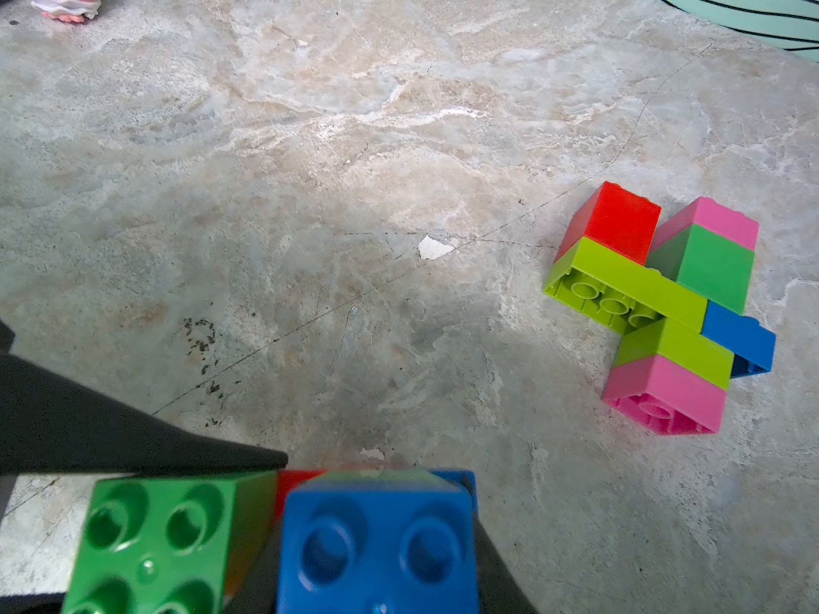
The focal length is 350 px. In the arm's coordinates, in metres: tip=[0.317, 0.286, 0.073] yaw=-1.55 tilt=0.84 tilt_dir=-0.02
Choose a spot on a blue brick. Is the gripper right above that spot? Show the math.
Blue brick: pixel (730, 329)
Going straight down, the gripper lands at: (371, 500)
Offset right in the picture ≈ 0.179 m
Offset up in the picture ≈ 0.065 m
Picture right, in the arm's axes = (cos(yaw), sin(yaw)) = (cos(-1.55), sin(-1.55)) = (0.021, -1.000)
Picture up, in the arm's axes = (-sin(yaw), cos(yaw)) = (1.000, 0.021)
Move = offset right × picture right + offset up × picture up = 0.179 × (0.021, -1.000) + 0.065 × (1.000, 0.021) = (0.069, -0.178) m
Target = tip + move = (0.317, 0.286) + (0.069, -0.178) = (0.386, 0.108) m
Distance to move = √(0.069² + (-0.178)²) = 0.191 m
Lined up (within 0.02 m)? 0.191 ≥ 0.02, so no
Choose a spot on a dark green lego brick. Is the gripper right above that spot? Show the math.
Dark green lego brick: pixel (696, 259)
Going straight down, the gripper lands at: (371, 500)
Offset right in the picture ≈ 0.175 m
Offset up in the picture ≈ 0.101 m
Picture right, in the arm's axes = (cos(yaw), sin(yaw)) = (cos(-1.55), sin(-1.55)) = (0.021, -1.000)
Picture up, in the arm's axes = (-sin(yaw), cos(yaw)) = (1.000, 0.021)
Move = offset right × picture right + offset up × picture up = 0.175 × (0.021, -1.000) + 0.101 × (1.000, 0.021) = (0.105, -0.173) m
Target = tip + move = (0.317, 0.286) + (0.105, -0.173) = (0.422, 0.113) m
Distance to move = √(0.105² + (-0.173)²) = 0.202 m
Lined up (within 0.02 m)? 0.202 ≥ 0.02, so no
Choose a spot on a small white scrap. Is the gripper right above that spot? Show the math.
Small white scrap: pixel (433, 248)
Going straight down, the gripper lands at: (371, 500)
Offset right in the picture ≈ 0.043 m
Offset up in the picture ≈ 0.120 m
Picture right, in the arm's axes = (cos(yaw), sin(yaw)) = (cos(-1.55), sin(-1.55)) = (0.021, -1.000)
Picture up, in the arm's axes = (-sin(yaw), cos(yaw)) = (1.000, 0.021)
Move = offset right × picture right + offset up × picture up = 0.043 × (0.021, -1.000) + 0.120 × (1.000, 0.021) = (0.121, -0.040) m
Target = tip + move = (0.317, 0.286) + (0.121, -0.040) = (0.438, 0.246) m
Distance to move = √(0.121² + (-0.040)²) = 0.127 m
Lined up (within 0.02 m)? 0.127 ≥ 0.02, so no
